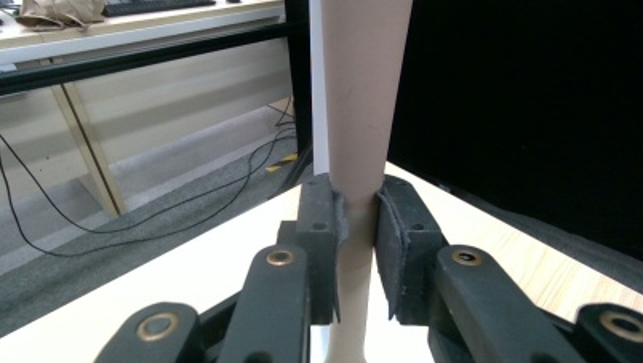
- depth gap point (69, 165) vs point (431, 301): 1.2m
- camera depth of point (239, 74): 1.7m
- point (146, 256) distance from lens: 1.4m
- point (261, 8) vs point (402, 346) closest: point (402, 346)
- sensor-to-point (176, 274) distance: 0.4m
- real distance point (146, 256) to point (261, 8): 1.2m
